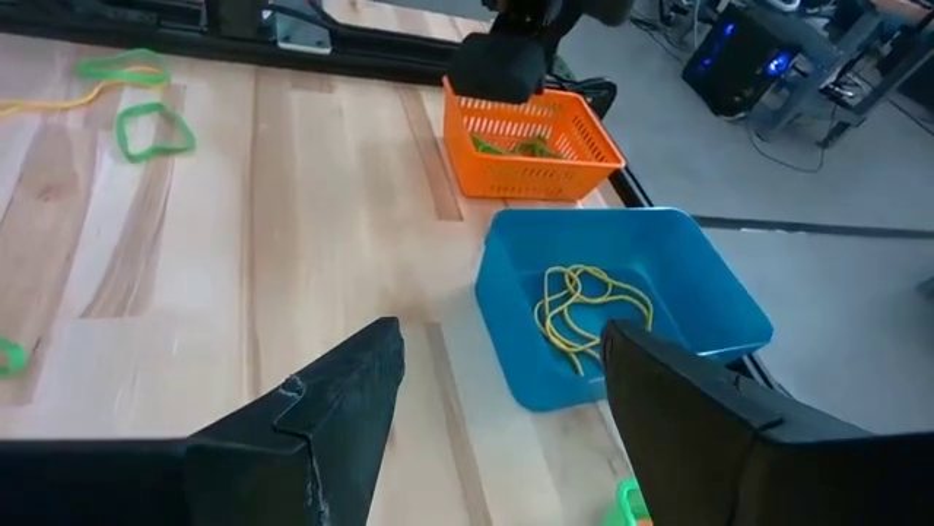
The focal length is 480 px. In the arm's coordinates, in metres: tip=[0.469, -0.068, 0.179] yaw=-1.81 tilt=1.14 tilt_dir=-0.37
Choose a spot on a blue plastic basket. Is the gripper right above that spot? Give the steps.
Blue plastic basket: pixel (686, 263)
Where the gripper would land: below the image
Error right in the image ≈ 0.214 m
Error up in the image ≈ 0.202 m
Image right, in the arm's axes = (cos(yaw), sin(yaw)) = (cos(-1.81), sin(-1.81)) = (-0.237, -0.972)
Image up, in the arm's axes = (-sin(yaw), cos(yaw)) = (0.972, -0.237)
Move = error right · image right + error up · image up = 0.214 · (-0.237, -0.972) + 0.202 · (0.972, -0.237) = (0.146, -0.256) m
New position = tip + move = (0.469, -0.068) + (0.146, -0.256) = (0.615, -0.324) m
Distance to move = √(0.146² + (-0.256)²) = 0.295 m
Lined up (within 0.02 m)? 0.295 ≥ 0.02, so no
